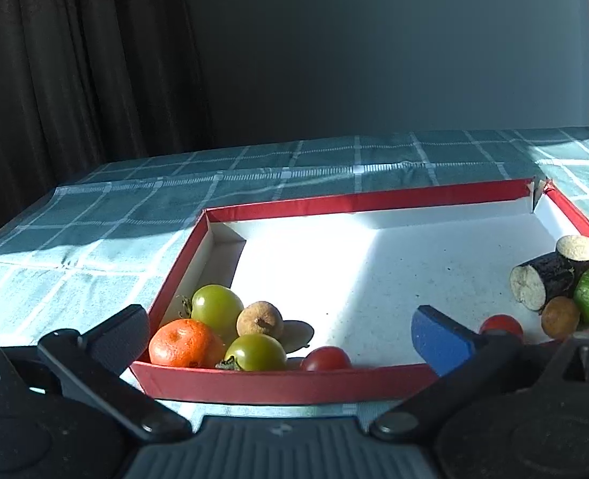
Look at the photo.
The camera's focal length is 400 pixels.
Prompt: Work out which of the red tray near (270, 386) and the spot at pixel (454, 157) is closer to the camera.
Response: the red tray near (270, 386)

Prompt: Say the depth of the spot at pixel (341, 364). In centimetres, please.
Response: about 20.3 centimetres

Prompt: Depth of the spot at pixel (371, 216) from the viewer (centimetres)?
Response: about 34.9 centimetres

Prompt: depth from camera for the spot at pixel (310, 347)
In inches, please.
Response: about 9.5 inches

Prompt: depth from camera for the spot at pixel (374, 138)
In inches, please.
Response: about 23.8 inches

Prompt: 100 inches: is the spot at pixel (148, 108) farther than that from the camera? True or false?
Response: false

